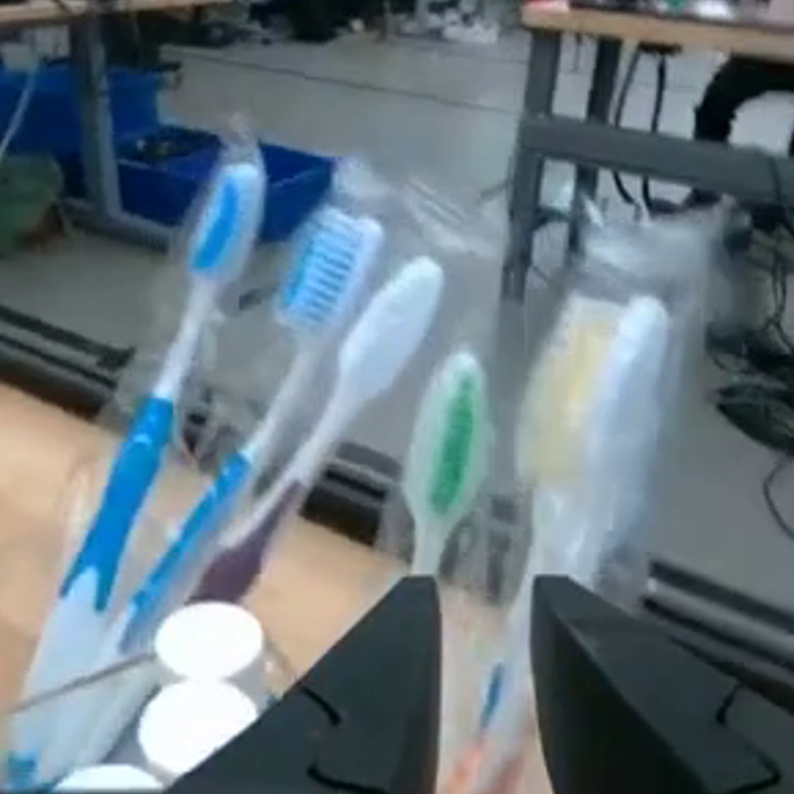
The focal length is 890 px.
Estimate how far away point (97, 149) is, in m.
2.92
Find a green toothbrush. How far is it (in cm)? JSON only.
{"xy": [451, 435], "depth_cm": 15.2}
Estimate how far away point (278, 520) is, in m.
0.20
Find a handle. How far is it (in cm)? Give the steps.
Position in the image: (152, 429)
Edges: (94, 568), (159, 399)
Span in the image = sqrt((159 - 94)^2 + (568 - 399)^2) = 181 px
True span: about 4.9 cm
Depth = focal length * true span / span in the image = 890 * 4.9 / 181 = 24.1 cm
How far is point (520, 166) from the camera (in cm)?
259.1
